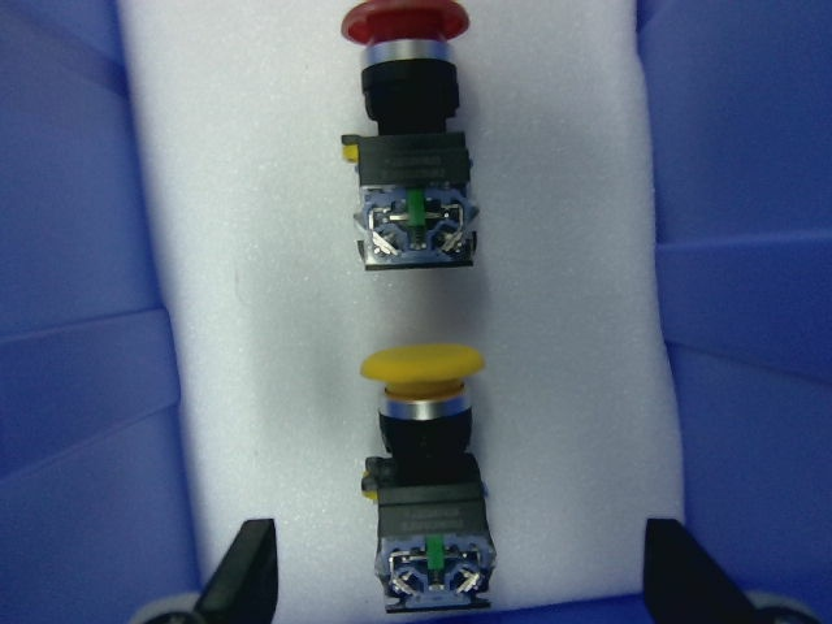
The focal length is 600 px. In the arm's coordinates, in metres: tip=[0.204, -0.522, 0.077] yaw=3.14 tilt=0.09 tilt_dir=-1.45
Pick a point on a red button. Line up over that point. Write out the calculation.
Red button: pixel (377, 20)
Where the gripper would land: (462, 503)
Error right in the picture ≈ -0.021 m
Error up in the picture ≈ 0.142 m
Picture right, in the arm's axes = (cos(yaw), sin(yaw)) = (cos(3.14), sin(3.14)) = (-1.000, 0.002)
Picture up, in the arm's axes = (-sin(yaw), cos(yaw)) = (-0.002, -1.000)
Move = error right · picture right + error up · picture up = -0.021 · (-1.000, 0.002) + 0.142 · (-0.002, -1.000) = (0.021, -0.142) m
New position = tip + move = (0.204, -0.522) + (0.021, -0.142) = (0.225, -0.664) m
Length of the move = √(0.021² + (-0.142)²) = 0.144 m
Already lined up (within 0.02 m)? 0.144 ≥ 0.02, so no
